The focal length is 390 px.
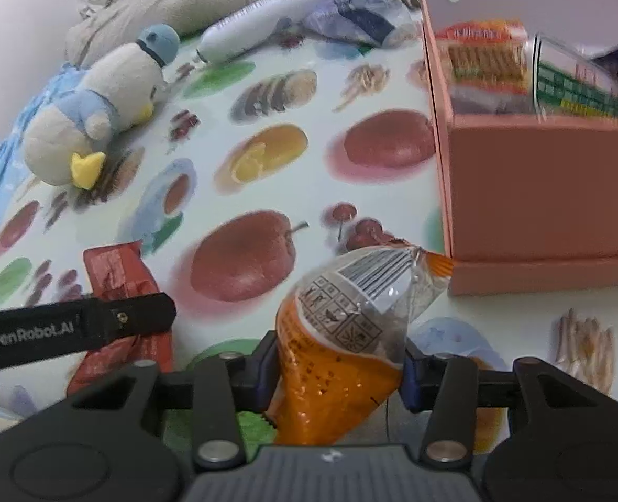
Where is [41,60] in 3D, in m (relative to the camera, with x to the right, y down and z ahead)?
(-1.212, -0.836, 1.269)

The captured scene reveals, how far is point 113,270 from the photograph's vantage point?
21.9cm

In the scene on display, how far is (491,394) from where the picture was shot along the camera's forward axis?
83 mm

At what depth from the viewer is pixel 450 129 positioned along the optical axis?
129 millimetres

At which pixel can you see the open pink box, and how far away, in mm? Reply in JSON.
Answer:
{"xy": [589, 195], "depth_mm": 132}

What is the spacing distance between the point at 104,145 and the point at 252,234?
273 millimetres

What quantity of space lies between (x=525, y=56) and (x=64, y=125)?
471mm

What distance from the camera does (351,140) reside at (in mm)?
332

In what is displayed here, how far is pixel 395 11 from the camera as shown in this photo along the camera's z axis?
402 mm

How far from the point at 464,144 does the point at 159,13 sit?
0.728m

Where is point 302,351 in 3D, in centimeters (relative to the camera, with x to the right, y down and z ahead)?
(-0.2, 2.9, 10.9)

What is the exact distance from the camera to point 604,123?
0.347 feet

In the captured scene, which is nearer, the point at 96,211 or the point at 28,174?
the point at 96,211

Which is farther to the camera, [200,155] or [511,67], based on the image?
[200,155]

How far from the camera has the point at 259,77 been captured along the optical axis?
45.6cm

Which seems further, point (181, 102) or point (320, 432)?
point (181, 102)

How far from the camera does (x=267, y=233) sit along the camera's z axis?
290 mm

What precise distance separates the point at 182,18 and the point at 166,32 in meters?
0.234
